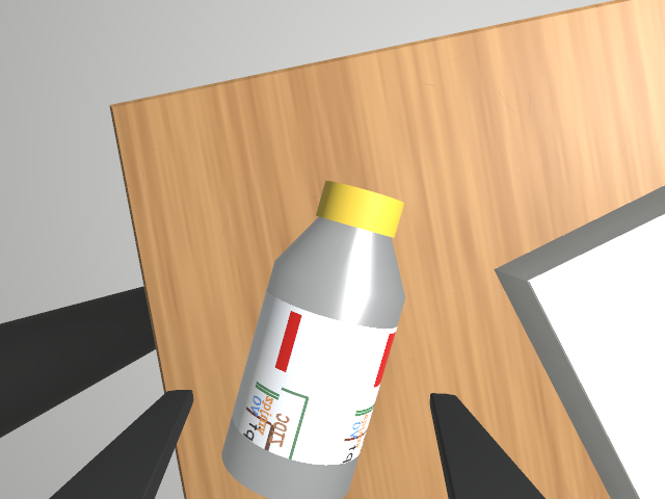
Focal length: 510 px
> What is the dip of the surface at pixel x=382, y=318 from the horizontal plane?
around 47 degrees
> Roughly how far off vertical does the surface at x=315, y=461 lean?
around 67 degrees
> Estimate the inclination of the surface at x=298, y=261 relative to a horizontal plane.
around 48 degrees
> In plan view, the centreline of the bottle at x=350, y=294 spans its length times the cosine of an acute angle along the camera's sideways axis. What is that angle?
around 74 degrees
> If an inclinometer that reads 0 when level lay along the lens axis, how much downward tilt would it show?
around 85 degrees
